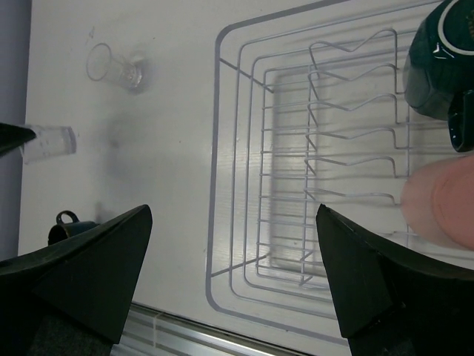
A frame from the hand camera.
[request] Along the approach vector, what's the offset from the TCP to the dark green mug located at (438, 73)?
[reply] It's 11.7 centimetres.
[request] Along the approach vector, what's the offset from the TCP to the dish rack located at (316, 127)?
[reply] It's 20.9 centimetres.
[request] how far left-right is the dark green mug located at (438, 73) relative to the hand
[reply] About 15.1 centimetres to the right.
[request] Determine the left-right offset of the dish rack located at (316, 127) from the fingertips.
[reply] That's 9.9 centimetres to the right.
